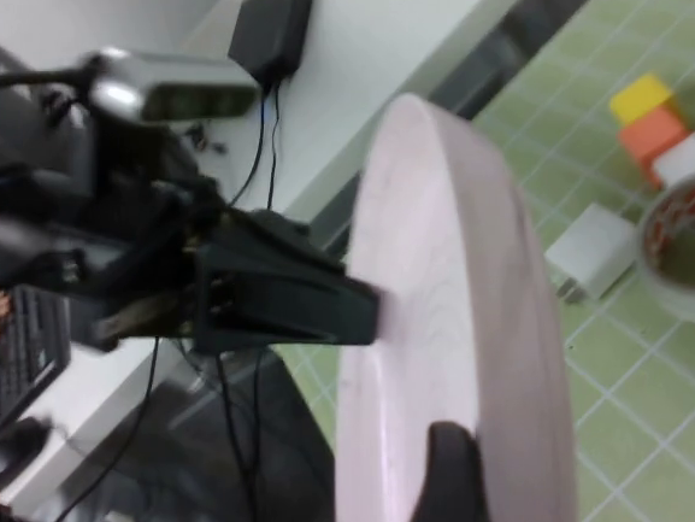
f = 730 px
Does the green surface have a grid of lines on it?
Yes, pale grid lines.
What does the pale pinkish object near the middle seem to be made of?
It seems to be made of smooth plastic.
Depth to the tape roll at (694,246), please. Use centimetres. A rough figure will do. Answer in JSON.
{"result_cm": 47}
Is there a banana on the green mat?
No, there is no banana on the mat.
